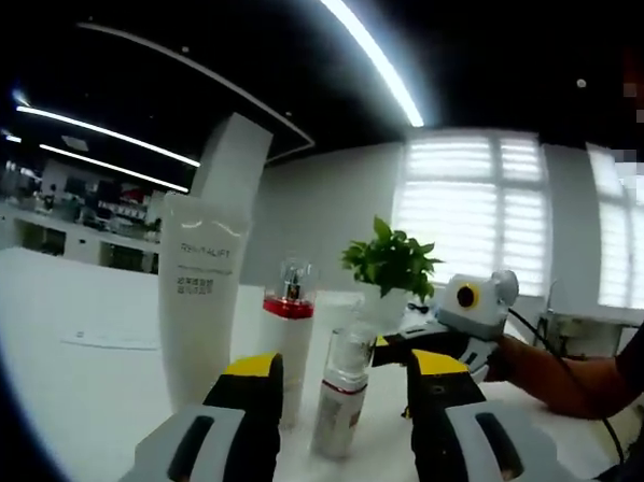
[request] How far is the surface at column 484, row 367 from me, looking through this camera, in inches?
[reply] 6.1
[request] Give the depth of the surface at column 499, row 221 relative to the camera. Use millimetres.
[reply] 1756
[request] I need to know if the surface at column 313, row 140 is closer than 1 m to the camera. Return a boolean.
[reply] False
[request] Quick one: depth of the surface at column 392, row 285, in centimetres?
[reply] 77.5
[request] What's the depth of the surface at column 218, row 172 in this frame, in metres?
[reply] 2.488
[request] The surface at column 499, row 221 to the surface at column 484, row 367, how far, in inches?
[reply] 89.5
